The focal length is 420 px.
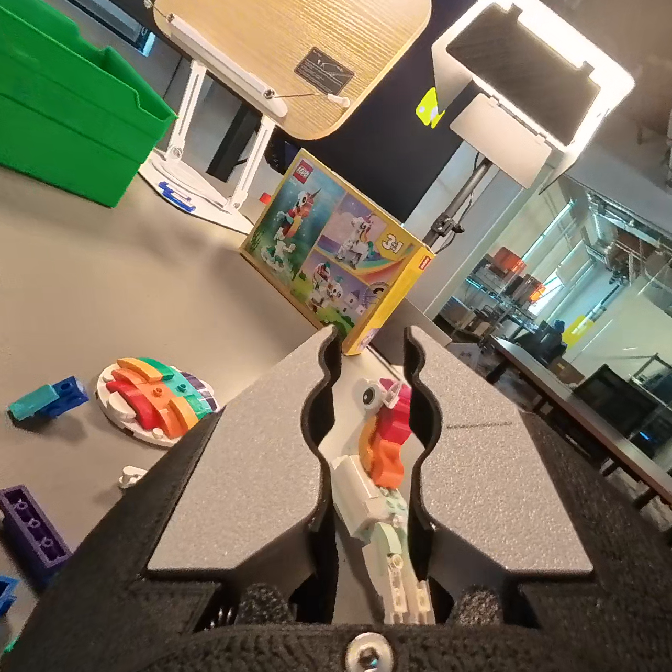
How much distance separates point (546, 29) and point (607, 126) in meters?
5.20

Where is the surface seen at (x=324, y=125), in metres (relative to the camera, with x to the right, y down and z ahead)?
(-0.007, -0.246, 0.525)

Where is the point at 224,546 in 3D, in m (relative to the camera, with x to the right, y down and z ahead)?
(-0.017, 0.034, 0.067)

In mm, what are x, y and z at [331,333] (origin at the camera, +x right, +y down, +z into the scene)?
(0, 0, 127)

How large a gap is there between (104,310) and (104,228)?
5.05 inches

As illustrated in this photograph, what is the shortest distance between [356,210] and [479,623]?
44.0 centimetres

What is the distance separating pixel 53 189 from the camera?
0.38 meters

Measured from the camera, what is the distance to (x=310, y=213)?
48.7cm

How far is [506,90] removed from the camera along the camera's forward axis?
0.48 meters

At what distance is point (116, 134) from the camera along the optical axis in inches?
14.83

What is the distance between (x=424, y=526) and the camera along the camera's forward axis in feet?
0.22

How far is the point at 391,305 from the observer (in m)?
0.46

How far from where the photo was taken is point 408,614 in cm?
18.2

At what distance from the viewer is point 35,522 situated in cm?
14.3

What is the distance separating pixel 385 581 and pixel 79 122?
1.287 feet

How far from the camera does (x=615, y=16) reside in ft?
10.70
